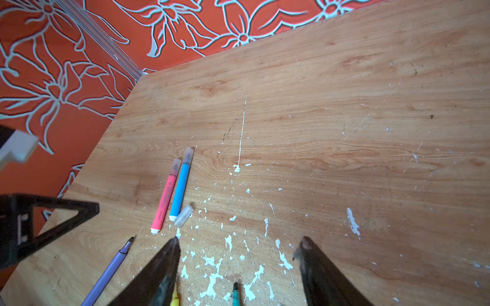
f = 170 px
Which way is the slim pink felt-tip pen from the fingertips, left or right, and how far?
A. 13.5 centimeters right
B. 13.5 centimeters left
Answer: B
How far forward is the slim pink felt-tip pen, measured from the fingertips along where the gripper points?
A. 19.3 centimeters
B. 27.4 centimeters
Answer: A
